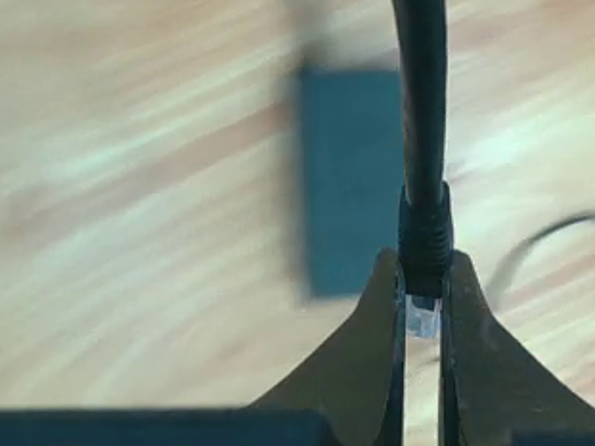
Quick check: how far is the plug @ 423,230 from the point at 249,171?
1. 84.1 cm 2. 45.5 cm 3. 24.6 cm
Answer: 3
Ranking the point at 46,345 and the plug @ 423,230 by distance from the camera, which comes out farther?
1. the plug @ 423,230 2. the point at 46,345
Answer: 2
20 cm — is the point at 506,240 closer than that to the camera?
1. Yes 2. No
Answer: 2
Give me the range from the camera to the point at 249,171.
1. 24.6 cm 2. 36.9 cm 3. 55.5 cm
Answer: 2
